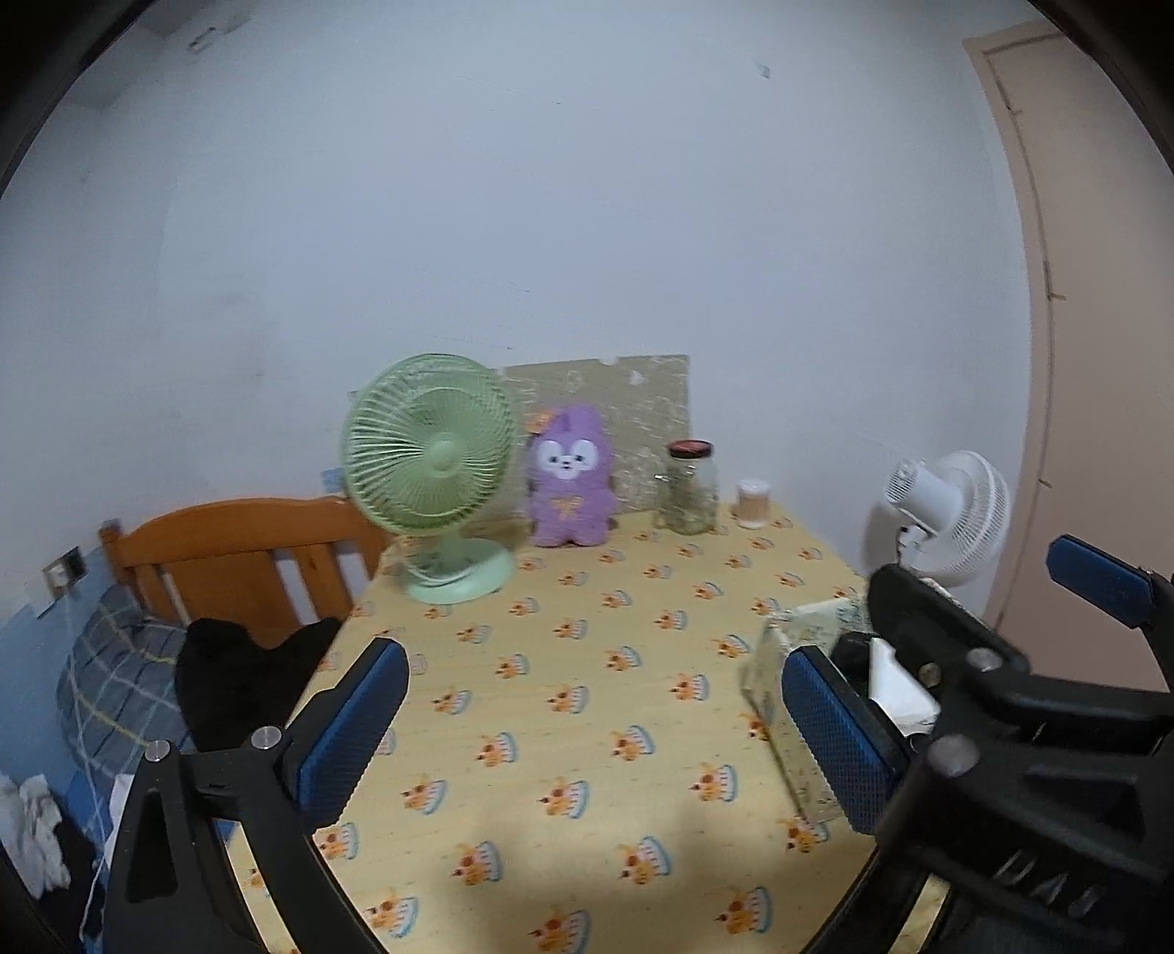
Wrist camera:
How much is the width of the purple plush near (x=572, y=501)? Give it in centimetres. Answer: That'd be about 12.6 centimetres.
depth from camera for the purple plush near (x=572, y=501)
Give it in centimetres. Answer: Its depth is about 68.8 centimetres.
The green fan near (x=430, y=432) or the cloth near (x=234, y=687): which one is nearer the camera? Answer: Pretty sure it's the green fan.
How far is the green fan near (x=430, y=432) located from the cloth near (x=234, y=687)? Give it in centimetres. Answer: ~64.2 centimetres
